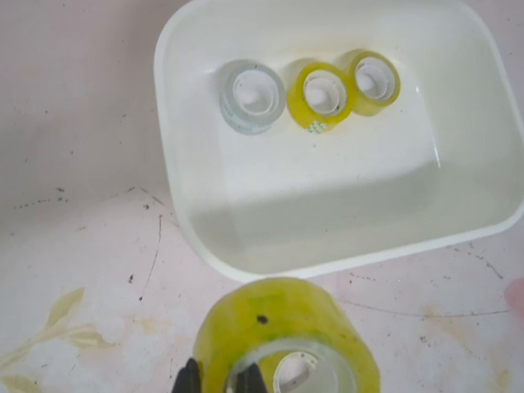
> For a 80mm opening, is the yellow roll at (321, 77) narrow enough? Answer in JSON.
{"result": true}
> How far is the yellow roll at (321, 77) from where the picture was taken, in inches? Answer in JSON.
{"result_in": 11.0}
